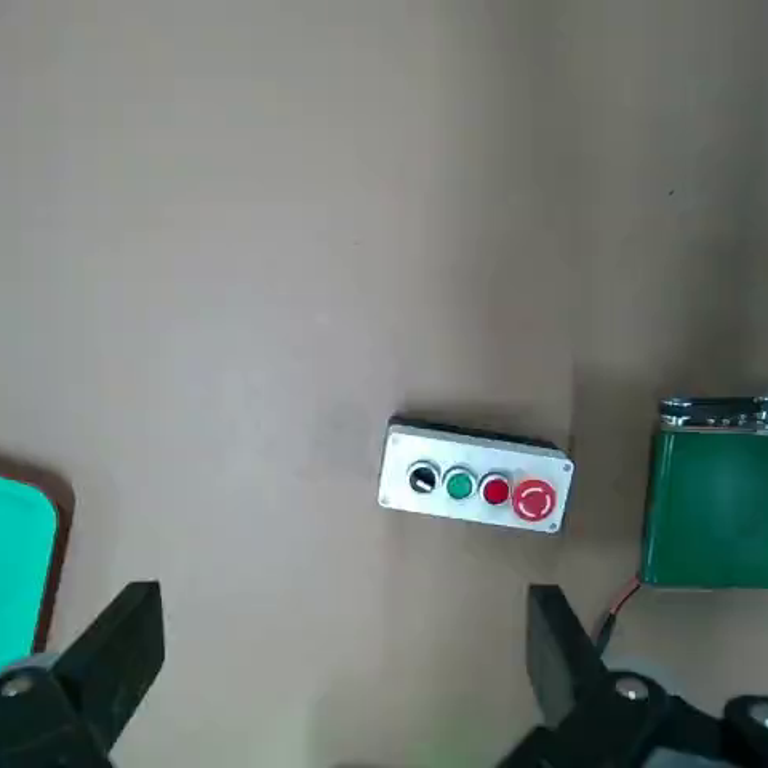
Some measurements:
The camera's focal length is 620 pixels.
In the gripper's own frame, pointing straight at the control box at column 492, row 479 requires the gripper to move down.
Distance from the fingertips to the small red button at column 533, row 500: 16.7 inches.
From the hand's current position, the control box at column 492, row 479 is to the right.
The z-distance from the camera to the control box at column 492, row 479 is 22.0 inches.
